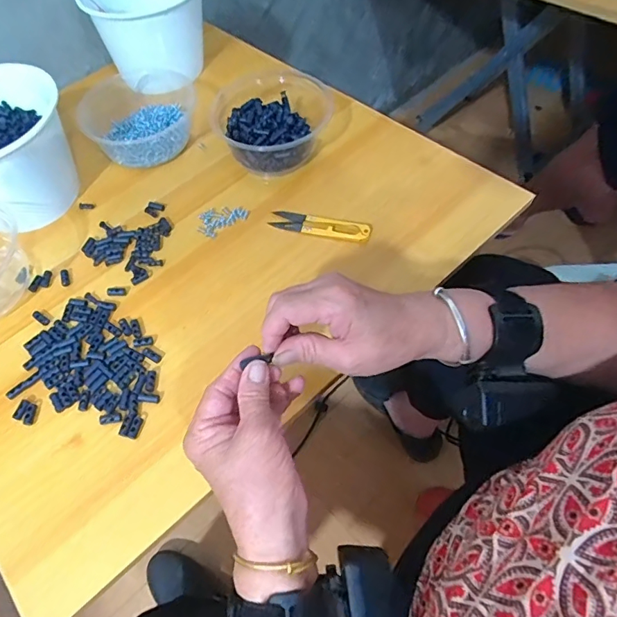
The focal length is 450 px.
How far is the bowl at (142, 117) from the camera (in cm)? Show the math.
Endpoints: (76, 121), (191, 121)
Actual size ≈ 14.7 cm
Size in pixels = 191 − 76 = 115 px
Distance = focal length × actual size / size in pixels = 450 × 14.7 / 115 = 57.5 cm
